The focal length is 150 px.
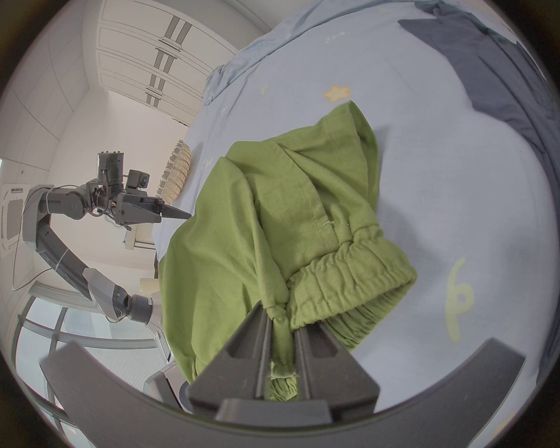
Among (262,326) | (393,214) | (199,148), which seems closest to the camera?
(262,326)

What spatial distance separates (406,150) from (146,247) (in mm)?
3684

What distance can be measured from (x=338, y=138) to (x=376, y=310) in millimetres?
113

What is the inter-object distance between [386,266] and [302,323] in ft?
0.165

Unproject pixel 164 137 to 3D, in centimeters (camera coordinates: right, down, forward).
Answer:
(-248.5, -187.3, 247.0)

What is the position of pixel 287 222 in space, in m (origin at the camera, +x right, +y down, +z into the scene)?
(0.006, -0.001, 0.105)

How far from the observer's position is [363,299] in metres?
0.061

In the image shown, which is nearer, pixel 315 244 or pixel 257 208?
pixel 315 244

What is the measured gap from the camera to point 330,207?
0.322 feet

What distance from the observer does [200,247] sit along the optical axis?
17.2 cm

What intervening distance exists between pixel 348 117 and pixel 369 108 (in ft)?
0.215

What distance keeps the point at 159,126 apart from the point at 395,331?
407.9 centimetres

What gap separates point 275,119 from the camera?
20.4 centimetres

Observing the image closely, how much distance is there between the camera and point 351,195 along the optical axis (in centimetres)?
9.2

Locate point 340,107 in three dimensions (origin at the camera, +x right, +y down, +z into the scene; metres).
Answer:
(0.043, -0.083, 0.086)

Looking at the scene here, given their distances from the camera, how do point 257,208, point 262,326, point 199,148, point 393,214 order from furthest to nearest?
1. point 199,148
2. point 257,208
3. point 393,214
4. point 262,326

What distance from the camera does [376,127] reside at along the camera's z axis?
0.347 ft

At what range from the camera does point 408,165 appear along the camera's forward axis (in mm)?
86

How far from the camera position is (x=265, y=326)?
0.204 feet

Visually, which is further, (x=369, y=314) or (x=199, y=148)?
(x=199, y=148)

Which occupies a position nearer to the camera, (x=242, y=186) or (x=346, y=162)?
(x=346, y=162)

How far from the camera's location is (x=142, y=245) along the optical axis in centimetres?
235.7

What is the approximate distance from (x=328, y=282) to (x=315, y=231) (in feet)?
0.110
